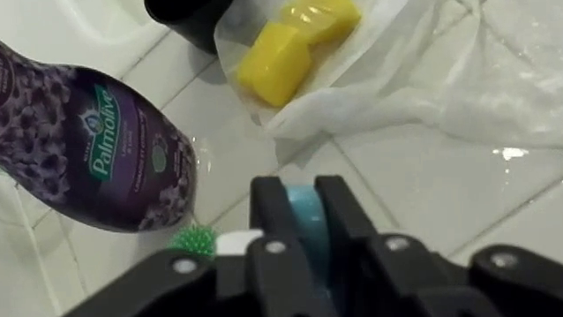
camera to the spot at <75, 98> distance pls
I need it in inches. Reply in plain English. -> The spot at <75, 98> lies at roughly 14.6 in from the camera.
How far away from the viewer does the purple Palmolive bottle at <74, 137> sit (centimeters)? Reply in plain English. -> Along the camera's viewing axis, the purple Palmolive bottle at <74, 137> is 36.8 cm out.
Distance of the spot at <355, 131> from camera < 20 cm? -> No.
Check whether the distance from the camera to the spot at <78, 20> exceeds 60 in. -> No.
